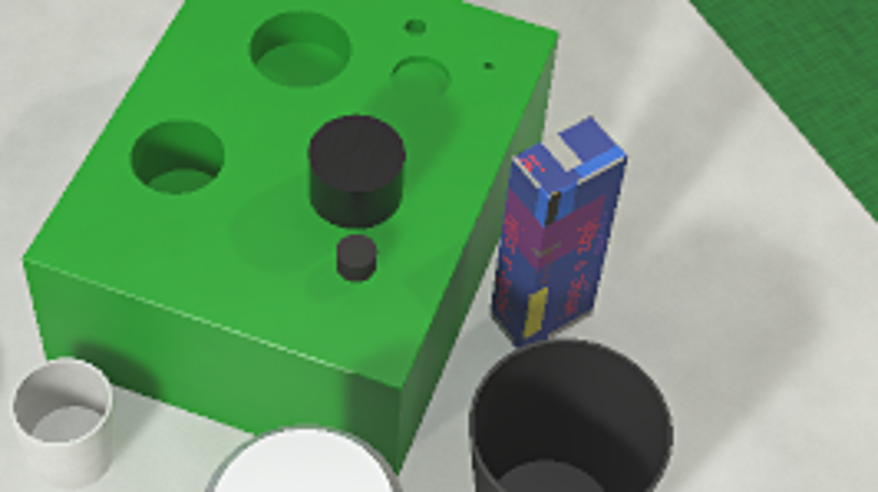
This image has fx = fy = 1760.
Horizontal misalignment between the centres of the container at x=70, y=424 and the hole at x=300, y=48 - 17 cm
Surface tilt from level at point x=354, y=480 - 0 degrees
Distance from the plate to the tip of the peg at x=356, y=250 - 1 cm
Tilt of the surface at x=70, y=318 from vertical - 0 degrees
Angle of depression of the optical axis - 56 degrees
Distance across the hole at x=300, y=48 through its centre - 4 cm
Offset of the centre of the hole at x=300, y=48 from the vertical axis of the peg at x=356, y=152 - 8 cm
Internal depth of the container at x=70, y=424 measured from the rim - 3 cm
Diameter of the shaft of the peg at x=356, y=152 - 4 cm
